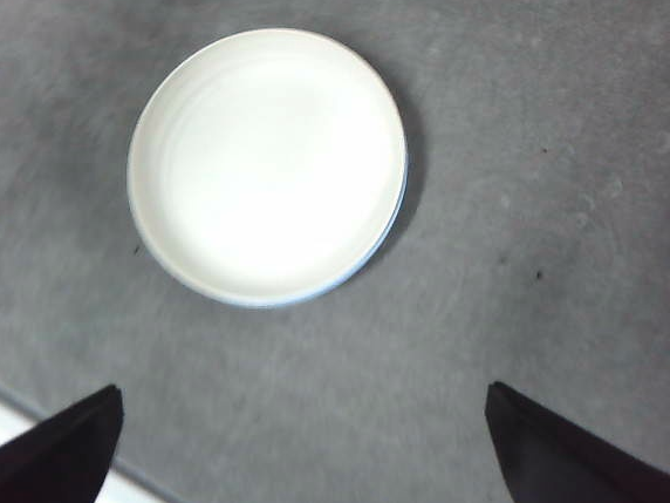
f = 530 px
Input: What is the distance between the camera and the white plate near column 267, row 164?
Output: around 0.396 m
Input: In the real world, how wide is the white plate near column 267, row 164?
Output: around 0.206 m
